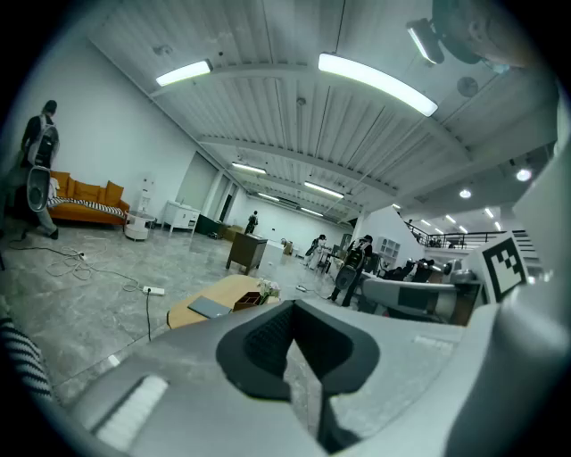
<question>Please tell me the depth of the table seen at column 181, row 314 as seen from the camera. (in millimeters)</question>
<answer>approx. 490 mm</answer>
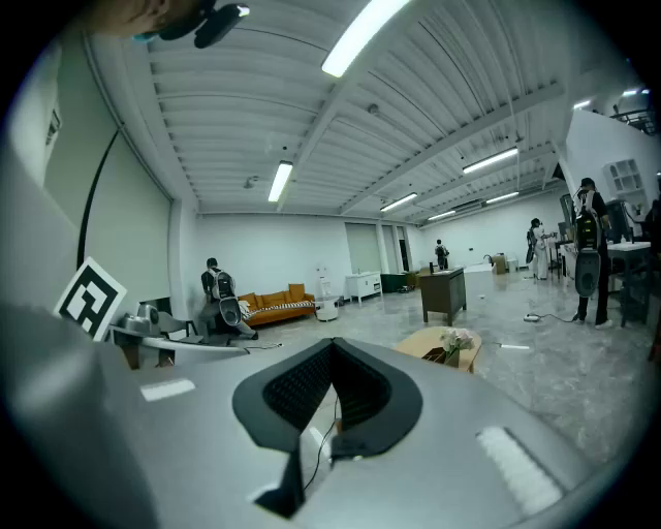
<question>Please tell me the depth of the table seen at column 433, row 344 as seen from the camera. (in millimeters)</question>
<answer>approx. 830 mm</answer>
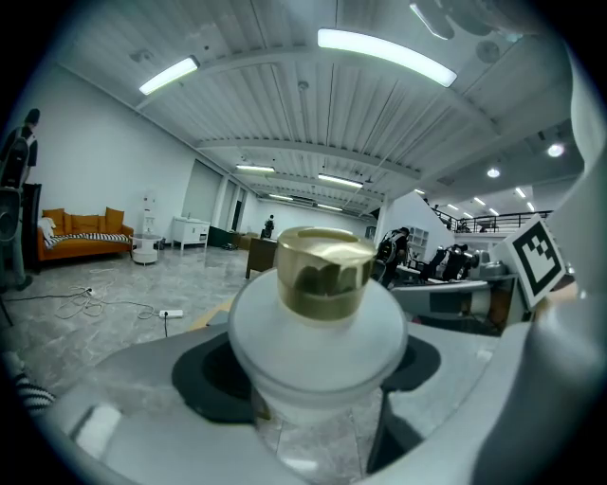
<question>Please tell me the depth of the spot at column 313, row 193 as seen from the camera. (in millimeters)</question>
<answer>approx. 4846 mm</answer>
